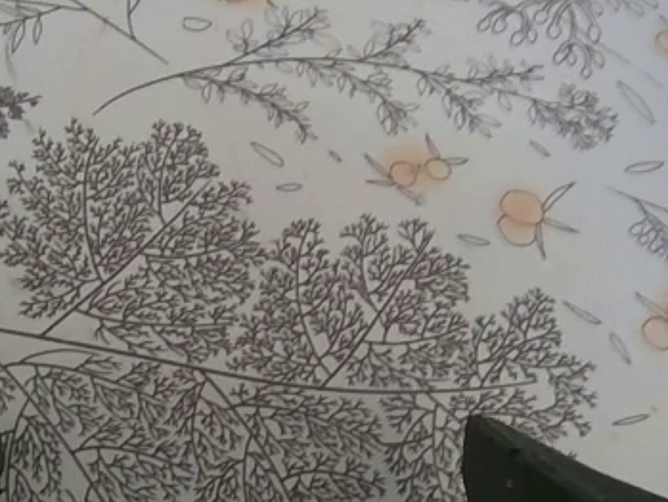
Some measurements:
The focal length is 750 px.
pixel (567, 169) vs pixel (307, 305) farther: pixel (567, 169)
range to pixel (77, 282): 15.9 cm
lens-to-pixel (644, 263) distance: 19.7 cm
pixel (307, 305)–pixel (335, 242) distance: 1.7 cm
d(pixel (644, 263), pixel (77, 282)): 13.7 cm
